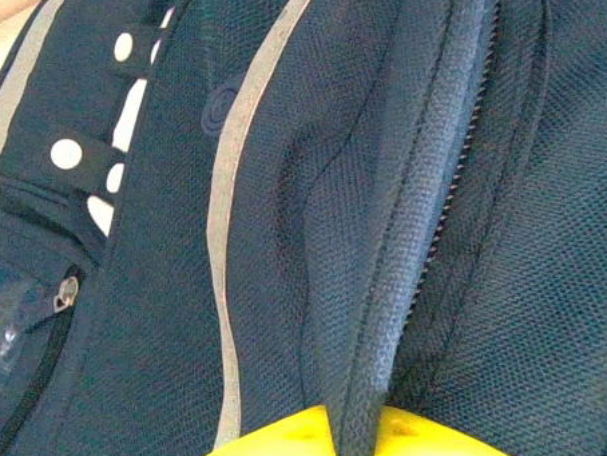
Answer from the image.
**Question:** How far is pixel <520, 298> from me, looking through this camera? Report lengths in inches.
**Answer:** 3.6 in

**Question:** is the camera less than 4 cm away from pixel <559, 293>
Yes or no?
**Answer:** no

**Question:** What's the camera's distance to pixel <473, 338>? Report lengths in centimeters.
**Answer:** 9.3 cm

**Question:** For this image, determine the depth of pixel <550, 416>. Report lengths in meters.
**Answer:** 0.082 m

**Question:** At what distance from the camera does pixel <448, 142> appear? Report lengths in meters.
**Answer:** 0.080 m

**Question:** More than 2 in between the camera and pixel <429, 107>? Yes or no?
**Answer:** yes

